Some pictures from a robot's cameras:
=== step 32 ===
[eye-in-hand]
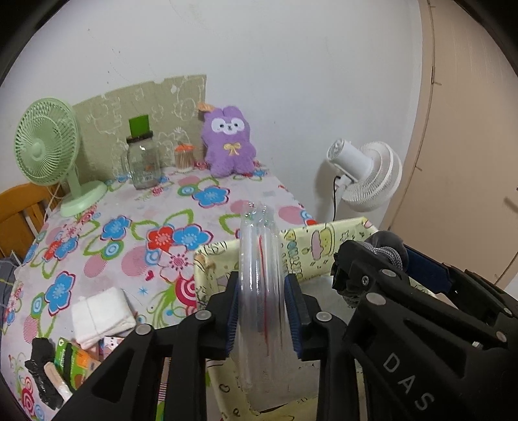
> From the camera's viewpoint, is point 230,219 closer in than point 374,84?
Yes.
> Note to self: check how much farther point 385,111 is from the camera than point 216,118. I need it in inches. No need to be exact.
8 inches.
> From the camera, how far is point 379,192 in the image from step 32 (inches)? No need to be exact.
22 inches.
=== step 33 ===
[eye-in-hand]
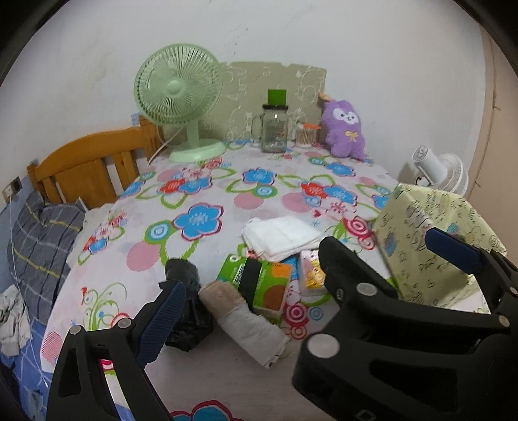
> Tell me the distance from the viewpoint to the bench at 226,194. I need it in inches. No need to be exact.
14 inches.
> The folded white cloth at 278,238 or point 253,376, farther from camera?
The folded white cloth at 278,238.
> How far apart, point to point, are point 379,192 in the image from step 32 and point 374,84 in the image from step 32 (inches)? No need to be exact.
20 inches.
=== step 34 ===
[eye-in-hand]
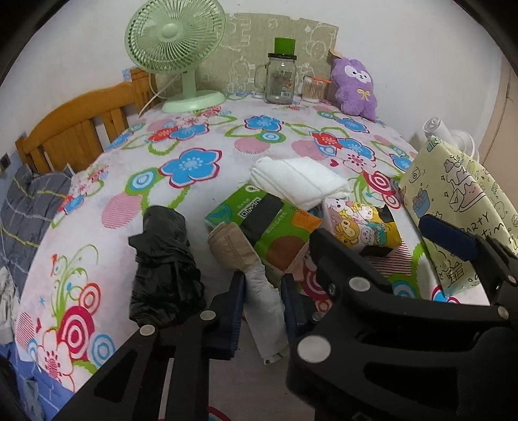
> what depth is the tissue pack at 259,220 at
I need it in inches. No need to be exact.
6 inches.
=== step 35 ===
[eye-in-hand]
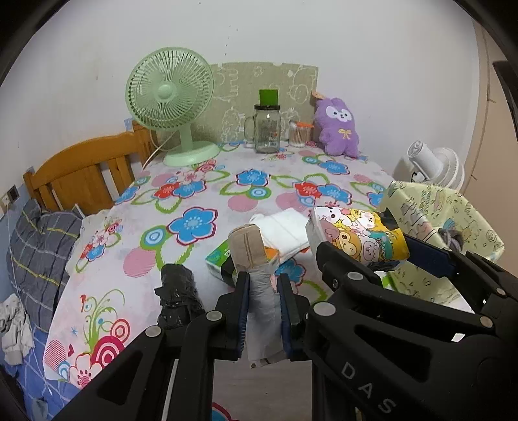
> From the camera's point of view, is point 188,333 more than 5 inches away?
No.
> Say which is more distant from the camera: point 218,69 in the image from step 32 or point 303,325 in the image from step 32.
Point 218,69 in the image from step 32.
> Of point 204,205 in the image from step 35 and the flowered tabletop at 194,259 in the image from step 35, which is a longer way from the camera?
Point 204,205 in the image from step 35.
